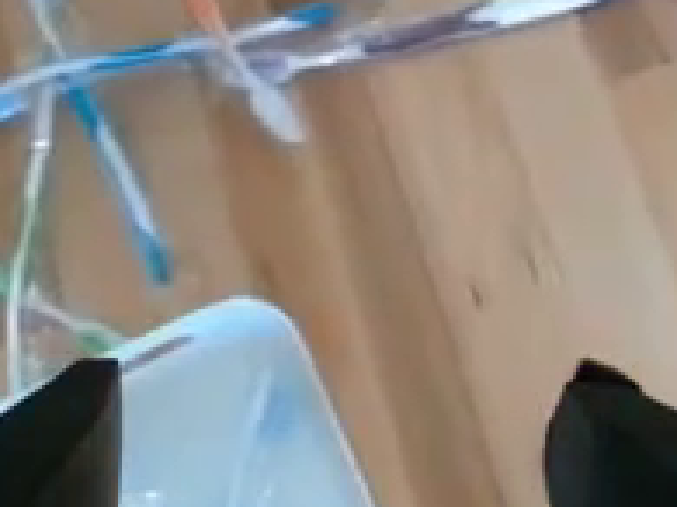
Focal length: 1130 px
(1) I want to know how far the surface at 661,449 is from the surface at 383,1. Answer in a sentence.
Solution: Going straight from the surface at 661,449 to the surface at 383,1 covers 461 millimeters.
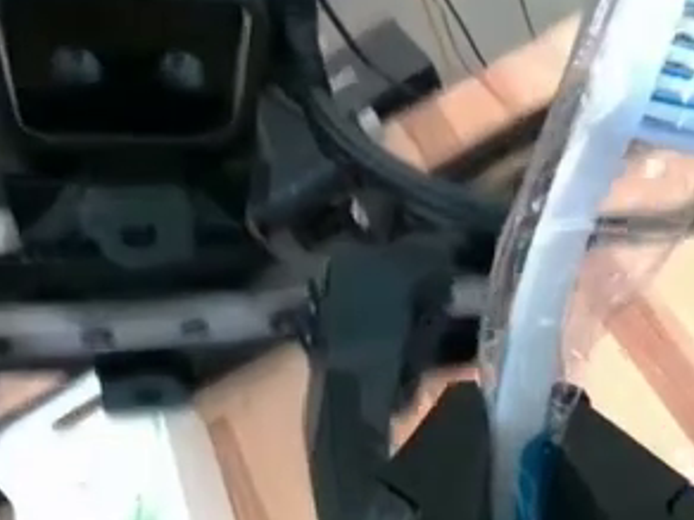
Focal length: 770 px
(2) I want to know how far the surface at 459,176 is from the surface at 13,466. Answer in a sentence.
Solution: Going straight from the surface at 459,176 to the surface at 13,466 covers 404 millimeters.
